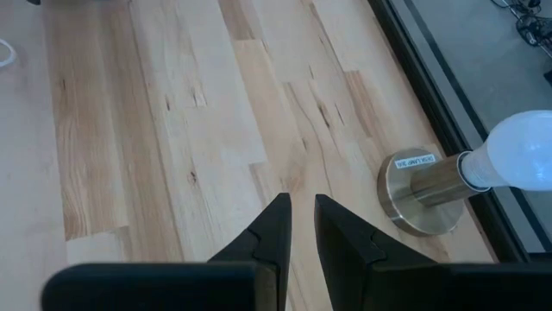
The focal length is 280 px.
Do I correct left or right to get aligned with the bulb?
Answer:
right
Along the approach direction, how far is the bulb past the fingertips in centimeters?
Answer:
8.7 cm
